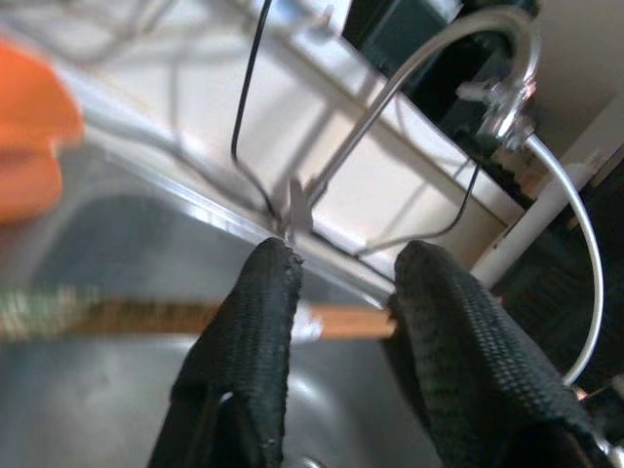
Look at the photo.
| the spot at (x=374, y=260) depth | 66.6 centimetres |
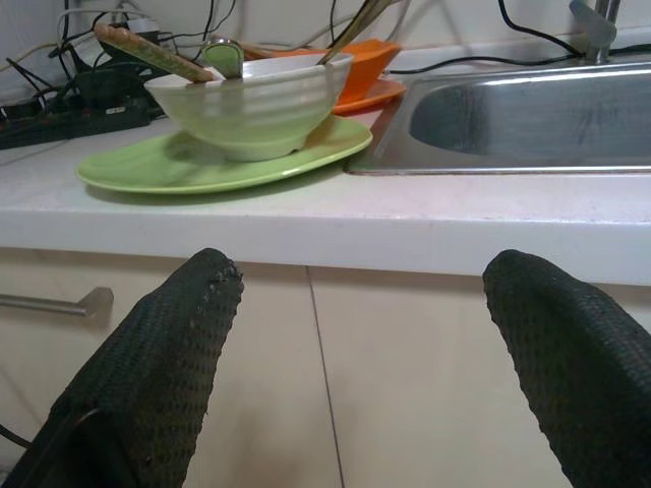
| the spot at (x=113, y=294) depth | 34.1 centimetres |
